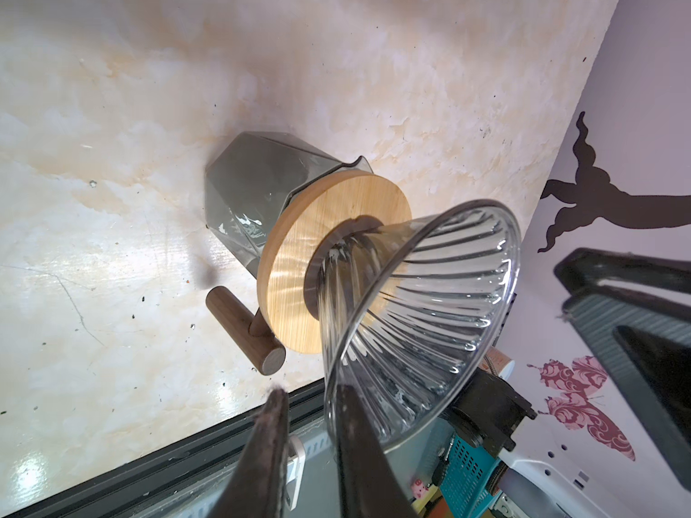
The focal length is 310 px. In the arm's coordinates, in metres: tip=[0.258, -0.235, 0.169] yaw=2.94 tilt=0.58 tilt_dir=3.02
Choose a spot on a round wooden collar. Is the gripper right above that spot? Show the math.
Round wooden collar: at (349, 195)
Going straight down, the gripper lands at: (181, 228)
Error right in the picture ≈ 0.059 m
Error up in the picture ≈ 0.041 m
Picture right, in the arm's axes = (cos(yaw), sin(yaw)) = (cos(2.94), sin(2.94)) = (-0.980, 0.200)
Picture up, in the arm's axes = (-sin(yaw), cos(yaw)) = (-0.200, -0.980)
Move = error right × picture right + error up × picture up = 0.059 × (-0.980, 0.200) + 0.041 × (-0.200, -0.980) = (-0.066, -0.028) m
New position = tip + move = (0.258, -0.235) + (-0.066, -0.028) = (0.192, -0.263) m
Length of the move = √((-0.066)² + (-0.028)²) = 0.072 m
Lined up (within 0.02 m)? 0.072 ≥ 0.02, so no
